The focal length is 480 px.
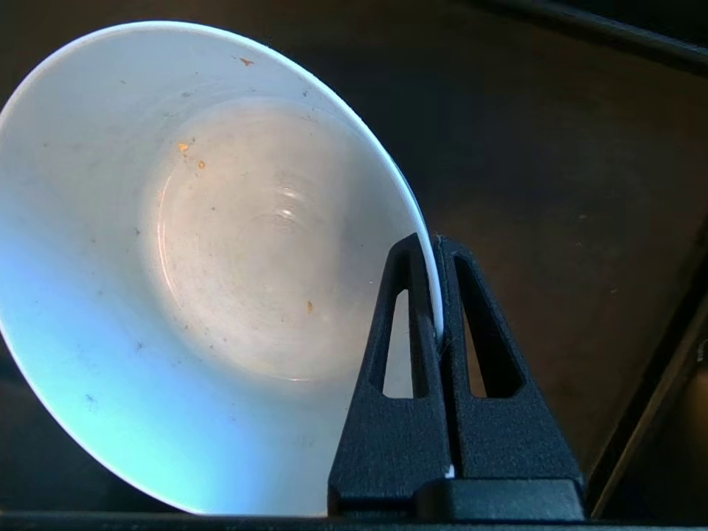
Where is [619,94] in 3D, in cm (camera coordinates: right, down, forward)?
(11.4, -7.3, 19.3)

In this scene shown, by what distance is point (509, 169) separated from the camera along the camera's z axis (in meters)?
0.209

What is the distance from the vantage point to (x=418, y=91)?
8.23 inches

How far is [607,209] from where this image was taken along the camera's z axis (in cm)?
20.3

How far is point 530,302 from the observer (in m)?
0.221

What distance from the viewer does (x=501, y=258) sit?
22.0 cm

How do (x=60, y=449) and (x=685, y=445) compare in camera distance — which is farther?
(x=60, y=449)

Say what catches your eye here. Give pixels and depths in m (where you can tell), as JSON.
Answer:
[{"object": "tray", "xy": [581, 185], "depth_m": 0.203}, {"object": "dish", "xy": [162, 258]}]

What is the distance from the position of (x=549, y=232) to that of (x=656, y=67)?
8.2 centimetres

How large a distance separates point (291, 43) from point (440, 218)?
0.340 ft

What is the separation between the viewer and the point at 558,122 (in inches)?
7.87

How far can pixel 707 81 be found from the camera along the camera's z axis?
0.186m

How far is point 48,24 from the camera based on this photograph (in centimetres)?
23.5

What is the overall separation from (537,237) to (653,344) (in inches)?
3.04

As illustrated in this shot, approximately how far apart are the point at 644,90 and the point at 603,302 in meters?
0.095

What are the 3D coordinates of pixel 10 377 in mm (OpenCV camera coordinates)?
(-202, 67, 294)

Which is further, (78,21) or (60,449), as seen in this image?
(60,449)
